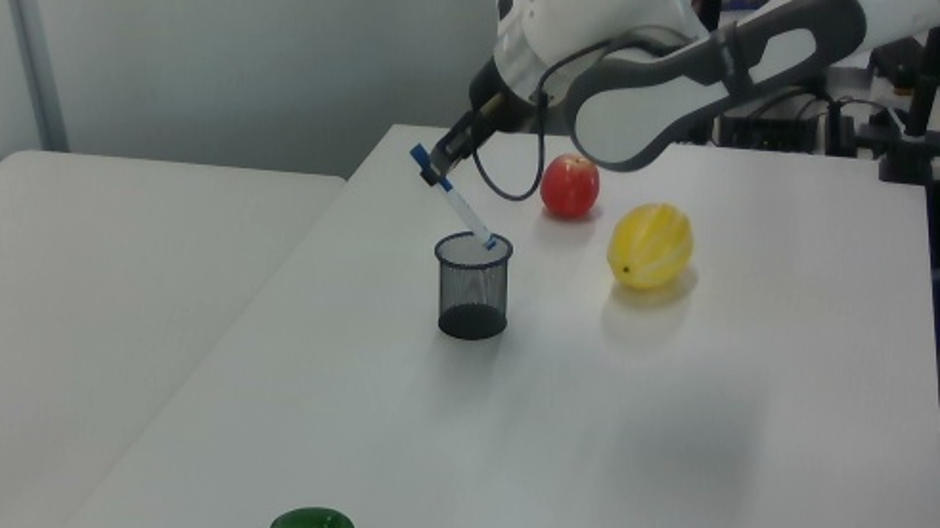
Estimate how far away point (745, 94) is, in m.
0.966
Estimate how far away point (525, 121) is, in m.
1.195
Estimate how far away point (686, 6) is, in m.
1.053
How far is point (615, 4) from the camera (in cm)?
104.2
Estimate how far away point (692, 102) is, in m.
0.986
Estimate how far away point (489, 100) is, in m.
1.180
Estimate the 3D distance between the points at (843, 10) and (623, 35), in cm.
22.4
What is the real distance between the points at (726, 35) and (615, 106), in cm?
10.4
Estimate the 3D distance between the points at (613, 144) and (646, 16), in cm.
13.0
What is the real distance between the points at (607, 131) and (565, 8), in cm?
13.4
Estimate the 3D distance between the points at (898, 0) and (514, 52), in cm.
34.9
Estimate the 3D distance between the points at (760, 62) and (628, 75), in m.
0.109
